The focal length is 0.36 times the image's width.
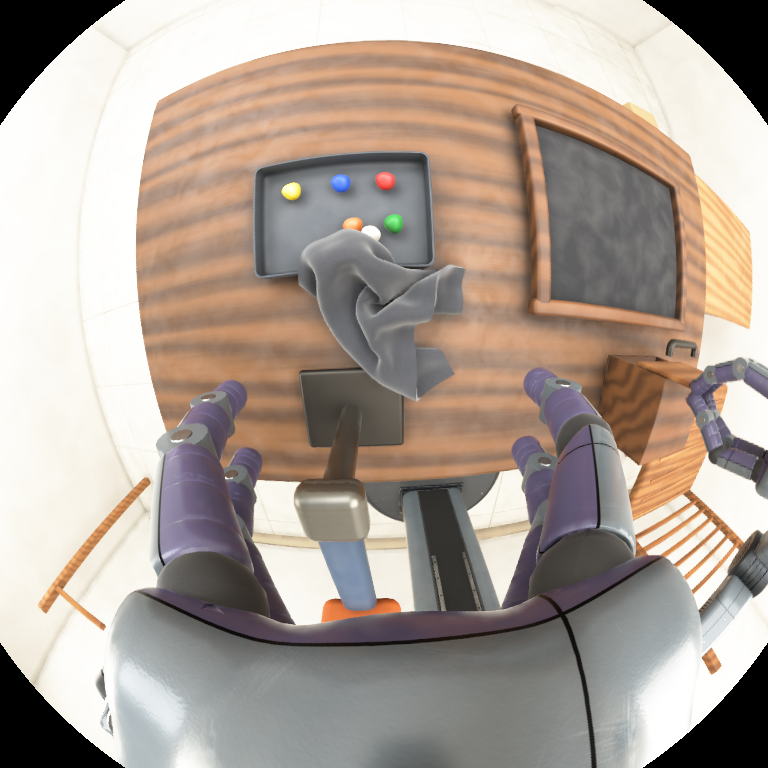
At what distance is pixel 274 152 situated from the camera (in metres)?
0.25

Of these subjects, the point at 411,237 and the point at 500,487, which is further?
the point at 500,487

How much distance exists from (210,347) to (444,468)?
1.231ft

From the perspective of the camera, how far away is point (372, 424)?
353 mm

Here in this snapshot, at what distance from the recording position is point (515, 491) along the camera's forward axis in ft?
4.63

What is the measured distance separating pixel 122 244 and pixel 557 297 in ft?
6.11

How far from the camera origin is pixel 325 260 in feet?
0.80

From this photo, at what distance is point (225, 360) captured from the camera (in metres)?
0.33

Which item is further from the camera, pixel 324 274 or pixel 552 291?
pixel 552 291

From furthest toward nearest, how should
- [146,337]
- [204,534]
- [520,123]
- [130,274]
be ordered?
[130,274], [146,337], [520,123], [204,534]

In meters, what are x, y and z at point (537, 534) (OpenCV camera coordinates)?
(0.060, 0.059, 0.086)

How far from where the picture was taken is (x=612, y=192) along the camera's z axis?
24.7 cm

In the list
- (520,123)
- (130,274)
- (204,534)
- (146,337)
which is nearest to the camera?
(204,534)

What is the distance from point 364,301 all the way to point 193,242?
25.6cm

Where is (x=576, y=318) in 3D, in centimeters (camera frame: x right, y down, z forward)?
(27.2, -9.3, 32.3)

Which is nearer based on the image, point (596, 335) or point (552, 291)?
point (552, 291)

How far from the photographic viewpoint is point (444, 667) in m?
0.02

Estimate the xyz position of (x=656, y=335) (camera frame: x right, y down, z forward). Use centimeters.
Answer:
(49.5, -8.8, 32.9)

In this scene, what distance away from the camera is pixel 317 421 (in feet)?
1.15

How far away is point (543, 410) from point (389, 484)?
100.5 cm

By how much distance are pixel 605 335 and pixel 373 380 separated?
1.181 ft

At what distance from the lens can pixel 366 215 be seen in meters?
0.28

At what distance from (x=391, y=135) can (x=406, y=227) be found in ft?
0.43
